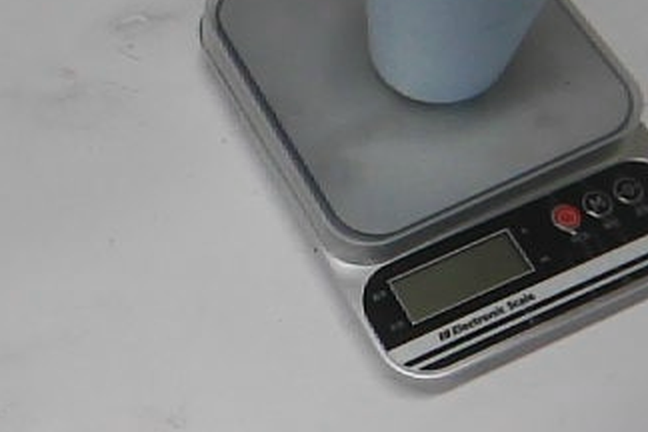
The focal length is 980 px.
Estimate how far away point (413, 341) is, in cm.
37.5
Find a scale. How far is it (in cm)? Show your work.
Position in the image: (485, 225)
Edge pixels: (305, 212), (603, 44)
Size in pixels = √((603 - 305)² + (212 - 44)²) = 342 px
True size ≈ 14.5 cm
Distance = focal length · true size / size in pixels = 980 · 14.5 / 342 = 41.5 cm
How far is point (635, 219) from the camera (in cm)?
39.3
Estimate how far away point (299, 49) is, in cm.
41.2
